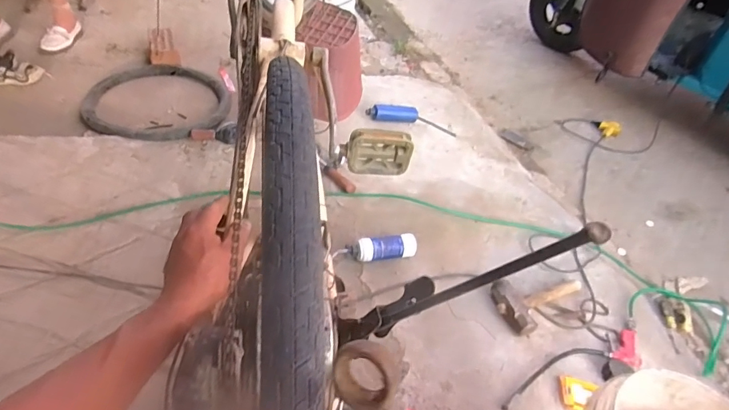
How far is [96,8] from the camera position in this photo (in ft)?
7.077

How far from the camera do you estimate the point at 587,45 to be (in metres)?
2.009

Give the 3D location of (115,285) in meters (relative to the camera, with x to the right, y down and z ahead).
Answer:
(-0.578, 0.187, 1.010)

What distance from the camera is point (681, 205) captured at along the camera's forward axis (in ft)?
5.281

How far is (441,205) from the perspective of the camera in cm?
142.2

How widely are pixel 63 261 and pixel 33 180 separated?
29.9 centimetres

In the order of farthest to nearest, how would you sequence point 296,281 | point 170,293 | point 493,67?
1. point 493,67
2. point 170,293
3. point 296,281

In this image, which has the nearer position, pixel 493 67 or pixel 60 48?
pixel 60 48

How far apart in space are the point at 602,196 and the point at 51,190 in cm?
183.0

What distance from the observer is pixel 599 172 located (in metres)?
1.803

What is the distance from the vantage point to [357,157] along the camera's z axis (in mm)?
634

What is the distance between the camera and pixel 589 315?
1.182 m

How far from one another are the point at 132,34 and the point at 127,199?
1.119 m

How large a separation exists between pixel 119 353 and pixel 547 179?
1677 mm

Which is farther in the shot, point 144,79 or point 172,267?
point 144,79

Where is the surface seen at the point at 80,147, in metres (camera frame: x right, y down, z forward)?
(-0.867, -0.177, 1.329)

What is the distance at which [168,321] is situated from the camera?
41.9cm

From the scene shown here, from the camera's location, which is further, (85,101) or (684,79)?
(684,79)

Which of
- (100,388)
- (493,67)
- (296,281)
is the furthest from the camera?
(493,67)

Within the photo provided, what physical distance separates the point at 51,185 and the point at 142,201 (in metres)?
0.225

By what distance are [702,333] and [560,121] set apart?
3.607 feet

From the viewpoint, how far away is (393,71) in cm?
230.0

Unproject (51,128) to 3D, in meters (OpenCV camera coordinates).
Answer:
(-1.063, -0.259, 1.478)
